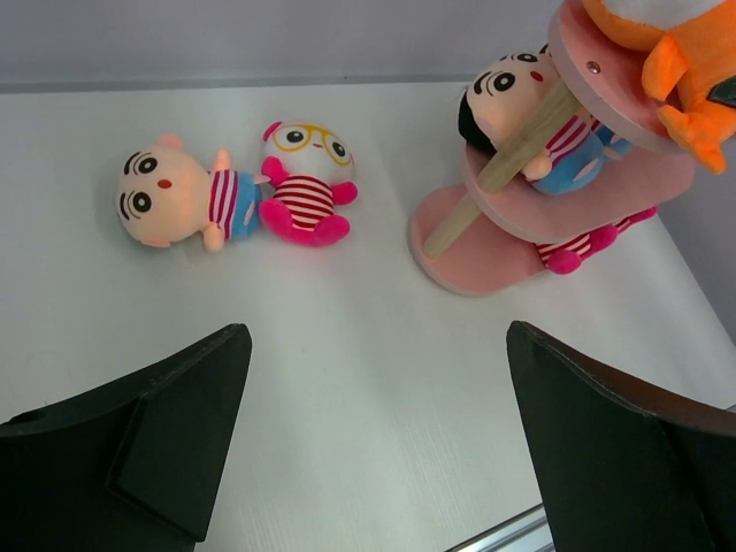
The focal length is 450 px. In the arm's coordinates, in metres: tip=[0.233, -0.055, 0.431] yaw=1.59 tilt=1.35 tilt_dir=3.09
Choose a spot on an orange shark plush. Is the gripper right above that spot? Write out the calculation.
Orange shark plush: pixel (688, 35)
Where the gripper would land: (276, 451)
Offset right in the picture ≈ 0.236 m
Offset up in the picture ≈ 0.252 m
Picture right, in the arm's axes = (cos(yaw), sin(yaw)) = (cos(1.59), sin(1.59)) = (-0.019, 1.000)
Picture up, in the arm's axes = (-sin(yaw), cos(yaw)) = (-1.000, -0.019)
Move = offset right × picture right + offset up × picture up = 0.236 × (-0.019, 1.000) + 0.252 × (-1.000, -0.019) = (-0.256, 0.231) m
New position = tip + move = (0.233, -0.055) + (-0.256, 0.231) = (-0.023, 0.176) m
Distance to move = √((-0.256)² + 0.231²) = 0.345 m
Lined up (within 0.02 m)? 0.345 ≥ 0.02, so no
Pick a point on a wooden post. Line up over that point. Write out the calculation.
Wooden post: pixel (558, 106)
Where the gripper would land: (276, 451)
Offset right in the picture ≈ 0.192 m
Offset up in the picture ≈ 0.259 m
Picture right, in the arm's axes = (cos(yaw), sin(yaw)) = (cos(1.59), sin(1.59)) = (-0.019, 1.000)
Picture up, in the arm's axes = (-sin(yaw), cos(yaw)) = (-1.000, -0.019)
Move = offset right × picture right + offset up × picture up = 0.192 × (-0.019, 1.000) + 0.259 × (-1.000, -0.019) = (-0.263, 0.187) m
New position = tip + move = (0.233, -0.055) + (-0.263, 0.187) = (-0.030, 0.132) m
Distance to move = √((-0.263)² + 0.187²) = 0.323 m
Lined up before moving (within 0.02 m)? 0.323 ≥ 0.02, so no
